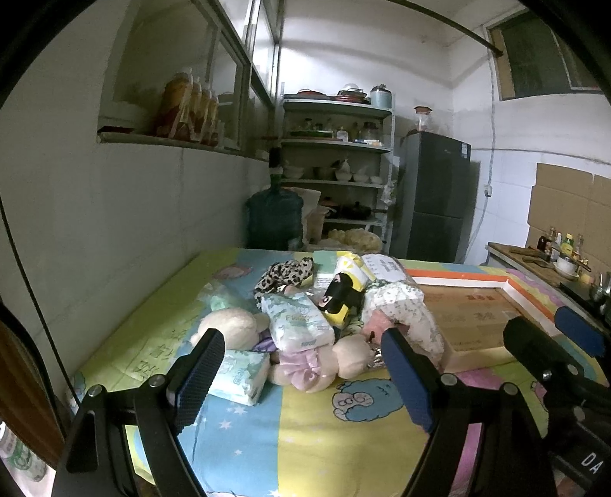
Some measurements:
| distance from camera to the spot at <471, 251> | 1.95m. |
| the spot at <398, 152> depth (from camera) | 2.17m. |
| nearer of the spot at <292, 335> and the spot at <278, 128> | The spot at <292, 335>. |
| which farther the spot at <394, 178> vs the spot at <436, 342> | The spot at <394, 178>. |
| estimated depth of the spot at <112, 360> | 0.19m. |
